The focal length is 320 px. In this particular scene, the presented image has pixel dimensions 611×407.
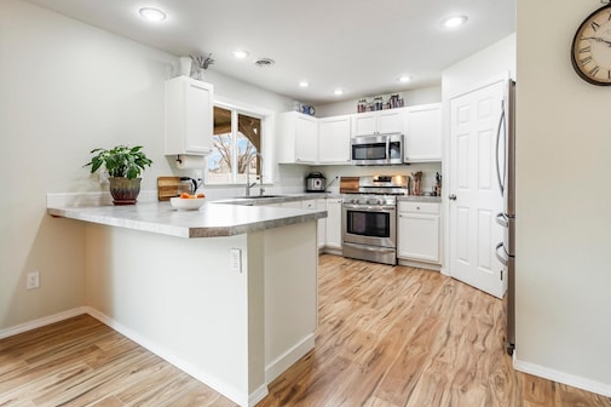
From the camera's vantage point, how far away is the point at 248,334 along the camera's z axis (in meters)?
1.58

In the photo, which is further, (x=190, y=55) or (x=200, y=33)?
(x=190, y=55)

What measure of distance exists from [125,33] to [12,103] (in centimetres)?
110

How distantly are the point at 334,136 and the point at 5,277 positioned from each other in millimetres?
4237

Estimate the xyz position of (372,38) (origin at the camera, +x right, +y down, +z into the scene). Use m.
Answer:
(0.61, -1.55, 2.93)

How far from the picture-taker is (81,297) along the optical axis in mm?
2636

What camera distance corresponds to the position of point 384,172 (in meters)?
5.07

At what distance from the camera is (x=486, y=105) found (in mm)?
3189

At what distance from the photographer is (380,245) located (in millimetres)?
4413

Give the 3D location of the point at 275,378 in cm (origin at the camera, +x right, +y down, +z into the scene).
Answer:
(-18, 97, 183)

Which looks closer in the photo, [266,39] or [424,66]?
[266,39]

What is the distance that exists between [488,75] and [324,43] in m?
1.64

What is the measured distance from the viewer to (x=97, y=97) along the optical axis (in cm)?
261

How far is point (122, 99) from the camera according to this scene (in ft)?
9.18

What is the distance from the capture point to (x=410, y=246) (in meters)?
4.25

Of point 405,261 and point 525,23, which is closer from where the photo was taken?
point 525,23

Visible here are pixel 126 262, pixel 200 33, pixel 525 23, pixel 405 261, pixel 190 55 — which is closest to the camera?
pixel 525 23

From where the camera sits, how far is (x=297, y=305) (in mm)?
2021

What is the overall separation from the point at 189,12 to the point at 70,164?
5.11 feet

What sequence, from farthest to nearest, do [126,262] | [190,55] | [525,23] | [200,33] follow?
1. [190,55]
2. [200,33]
3. [126,262]
4. [525,23]

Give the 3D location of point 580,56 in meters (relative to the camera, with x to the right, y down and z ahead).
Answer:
(1.43, -0.78, 1.72)

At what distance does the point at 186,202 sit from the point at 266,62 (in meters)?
2.10

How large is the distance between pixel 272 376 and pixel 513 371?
1.39 metres
